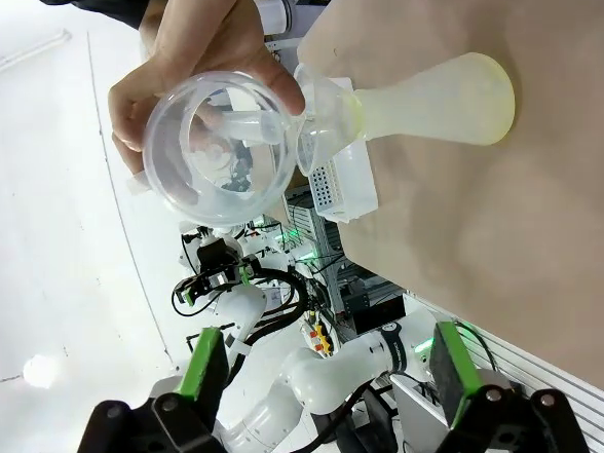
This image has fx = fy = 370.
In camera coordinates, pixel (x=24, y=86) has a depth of 3.485 metres.
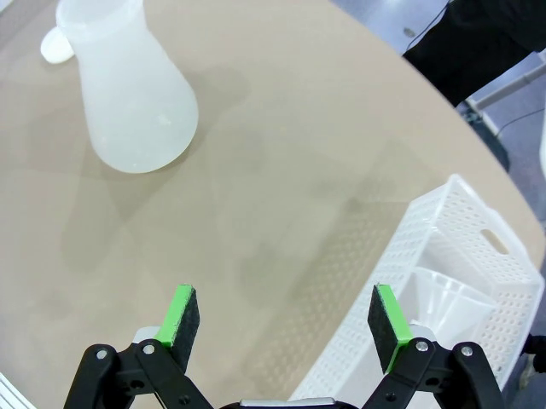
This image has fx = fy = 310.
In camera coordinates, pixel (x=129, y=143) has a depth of 0.213 metres.
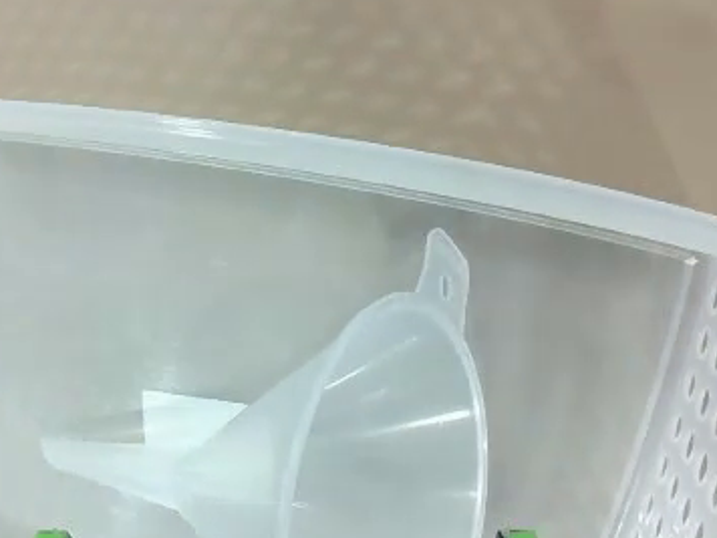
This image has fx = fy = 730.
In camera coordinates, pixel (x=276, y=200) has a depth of 0.203 metres.
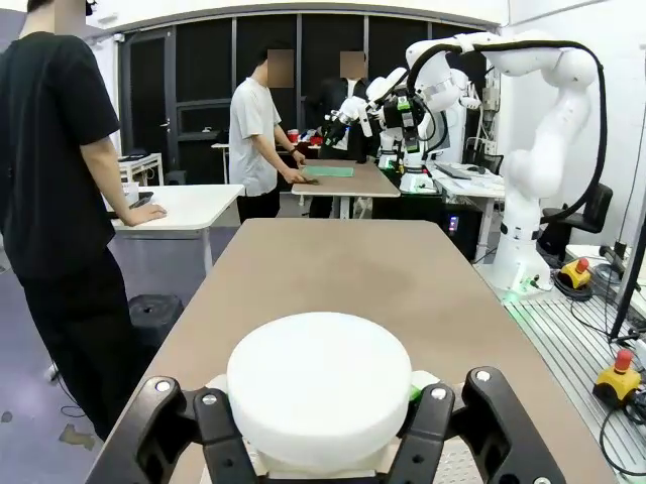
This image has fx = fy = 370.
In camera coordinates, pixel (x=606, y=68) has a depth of 2.251 metres.
